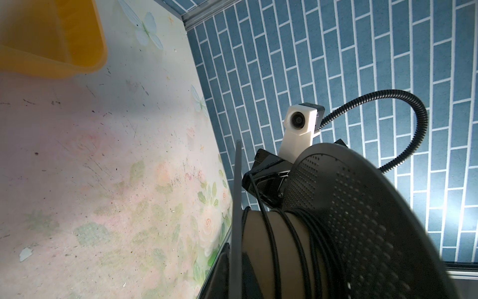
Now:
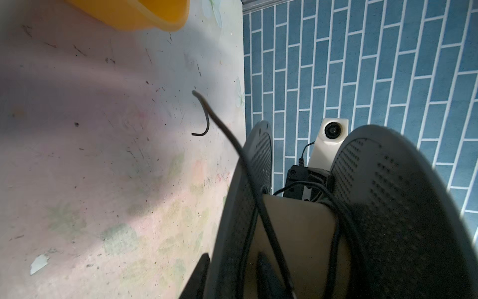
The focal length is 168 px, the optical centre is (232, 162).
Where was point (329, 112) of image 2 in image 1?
[280, 96]
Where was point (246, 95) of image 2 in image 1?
[207, 99]
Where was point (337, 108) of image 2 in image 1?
[287, 91]
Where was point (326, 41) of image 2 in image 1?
[263, 36]
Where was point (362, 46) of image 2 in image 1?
[292, 34]
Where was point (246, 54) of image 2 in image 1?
[198, 64]
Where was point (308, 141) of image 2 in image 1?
[270, 127]
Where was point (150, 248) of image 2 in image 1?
[124, 240]
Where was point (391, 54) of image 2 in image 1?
[317, 35]
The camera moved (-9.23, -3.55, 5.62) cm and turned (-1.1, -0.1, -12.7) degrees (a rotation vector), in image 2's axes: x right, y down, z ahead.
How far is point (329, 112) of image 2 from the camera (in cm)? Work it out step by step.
In image 1: (280, 96)
Lens distortion: small
Without the rotation = (280, 96) rotated by (1.1, 0.1, 12.7) degrees = (294, 105)
Disparity in x = 294 − 329 = -35 px
Pixels from centre = 294 − 232 = 62 px
Depth = (focal length × move right − pixels from centre × move ahead) / disparity = (168 × (-9.23) − 62 × 5.62) / (-35) = (-1550.64 − 348.44) / (-35) = -1899.08 / (-35) = 54.3 cm
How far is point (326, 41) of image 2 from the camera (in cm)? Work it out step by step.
In image 1: (263, 36)
Lens distortion: small, but non-square pixels can throw off triangulation
Depth by eye ≈ 50.7 cm
